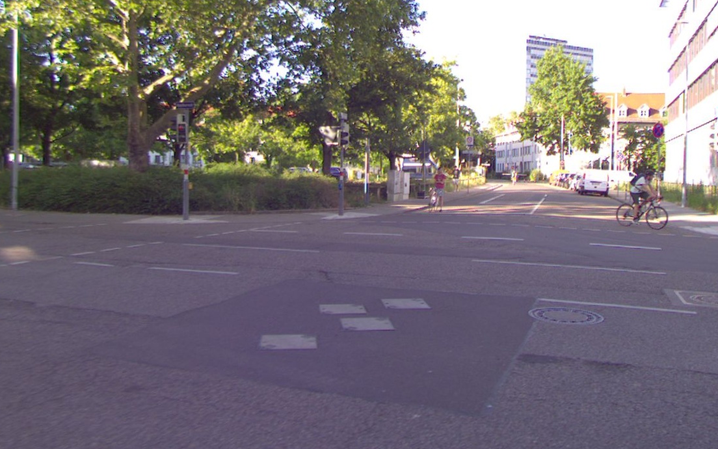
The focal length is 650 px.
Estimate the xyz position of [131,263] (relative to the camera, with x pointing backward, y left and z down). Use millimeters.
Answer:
(-10115, 3492, 564)

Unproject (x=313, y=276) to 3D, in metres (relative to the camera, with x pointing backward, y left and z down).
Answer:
(-9.03, 0.62, 0.68)

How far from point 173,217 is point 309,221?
417 centimetres

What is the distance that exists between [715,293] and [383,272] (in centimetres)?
431

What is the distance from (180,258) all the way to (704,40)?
49873mm

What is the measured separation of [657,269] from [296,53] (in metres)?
22.3

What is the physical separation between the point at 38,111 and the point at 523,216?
2596 centimetres

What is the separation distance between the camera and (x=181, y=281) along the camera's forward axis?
841 cm

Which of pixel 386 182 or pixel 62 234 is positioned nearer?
pixel 62 234

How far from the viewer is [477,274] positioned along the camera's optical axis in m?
9.08

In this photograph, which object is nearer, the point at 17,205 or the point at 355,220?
the point at 355,220

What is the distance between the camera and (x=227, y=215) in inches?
812

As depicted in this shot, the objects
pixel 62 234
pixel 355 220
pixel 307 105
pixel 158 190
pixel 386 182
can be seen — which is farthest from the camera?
pixel 386 182

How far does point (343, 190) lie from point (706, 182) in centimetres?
2325

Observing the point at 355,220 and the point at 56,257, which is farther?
the point at 355,220

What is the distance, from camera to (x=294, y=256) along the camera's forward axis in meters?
10.9

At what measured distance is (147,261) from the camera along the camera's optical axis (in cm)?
1048

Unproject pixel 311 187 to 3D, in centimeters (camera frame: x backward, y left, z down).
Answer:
(-2373, 172, -135)

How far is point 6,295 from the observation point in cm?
754

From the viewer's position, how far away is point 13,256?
1072 cm

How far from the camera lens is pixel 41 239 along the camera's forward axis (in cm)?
1335

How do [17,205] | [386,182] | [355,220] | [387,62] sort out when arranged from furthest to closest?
1. [386,182]
2. [387,62]
3. [17,205]
4. [355,220]

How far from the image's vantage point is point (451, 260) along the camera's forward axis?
1053 cm
